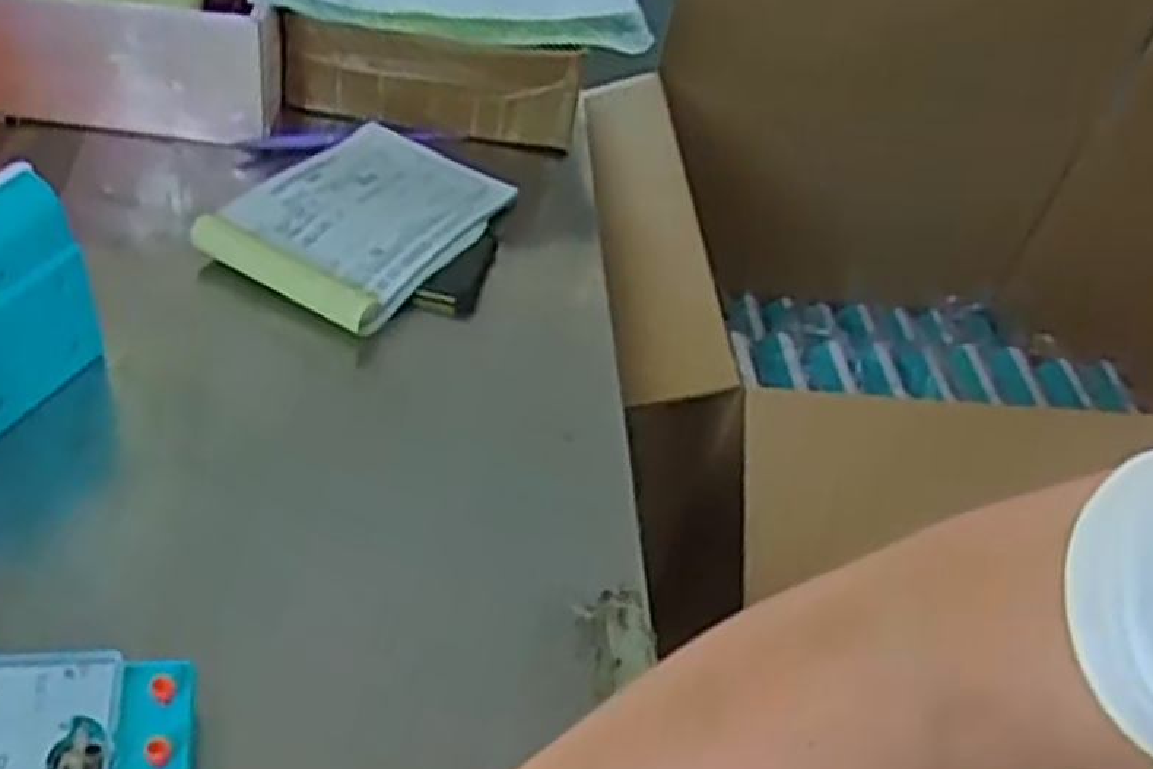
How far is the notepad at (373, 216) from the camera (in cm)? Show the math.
Opposite edges: (191, 240), (516, 192)
True span ≈ 22.3 cm
Apparent span = √((516 − 191)² + (240 − 192)²) = 329 px
Focal length ≈ 1160 px
Depth = focal length × true span ÷ apparent span = 1160 × 22.3 ÷ 329 = 78.6 cm
